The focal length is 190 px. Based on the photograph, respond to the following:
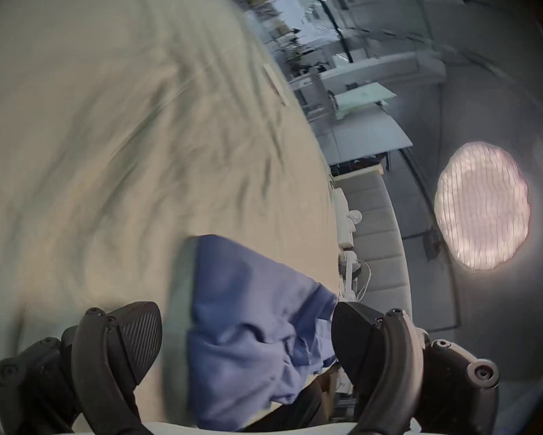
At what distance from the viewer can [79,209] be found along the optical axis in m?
0.062

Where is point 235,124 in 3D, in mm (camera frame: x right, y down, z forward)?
(-44, -119, 224)

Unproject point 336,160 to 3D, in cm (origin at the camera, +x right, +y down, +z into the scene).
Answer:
(106.2, -91.3, 295.2)

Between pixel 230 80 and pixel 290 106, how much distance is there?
45.2 cm

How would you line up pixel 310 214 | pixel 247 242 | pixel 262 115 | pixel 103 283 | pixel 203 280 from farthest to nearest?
pixel 310 214
pixel 262 115
pixel 247 242
pixel 203 280
pixel 103 283

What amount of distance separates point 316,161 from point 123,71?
0.802 m

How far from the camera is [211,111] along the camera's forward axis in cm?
18.4

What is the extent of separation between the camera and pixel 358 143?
9.633ft

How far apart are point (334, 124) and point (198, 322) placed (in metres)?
4.295

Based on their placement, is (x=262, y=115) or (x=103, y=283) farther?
(x=262, y=115)

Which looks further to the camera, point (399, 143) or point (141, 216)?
point (399, 143)

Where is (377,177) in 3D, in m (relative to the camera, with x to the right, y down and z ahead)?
(0.743, -0.270, 1.211)

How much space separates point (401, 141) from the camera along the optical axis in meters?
2.471

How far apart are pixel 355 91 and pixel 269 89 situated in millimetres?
4562

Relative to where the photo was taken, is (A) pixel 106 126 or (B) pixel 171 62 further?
(B) pixel 171 62

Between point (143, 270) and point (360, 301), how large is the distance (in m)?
1.033

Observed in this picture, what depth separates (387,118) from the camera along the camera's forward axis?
2984mm

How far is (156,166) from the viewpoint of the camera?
113mm

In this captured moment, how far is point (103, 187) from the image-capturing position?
0.250 feet

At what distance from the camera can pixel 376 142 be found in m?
2.747

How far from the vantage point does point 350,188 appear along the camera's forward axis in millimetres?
1272

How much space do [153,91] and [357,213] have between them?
1.000 meters

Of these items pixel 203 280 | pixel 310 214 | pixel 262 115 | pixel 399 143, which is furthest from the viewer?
pixel 399 143
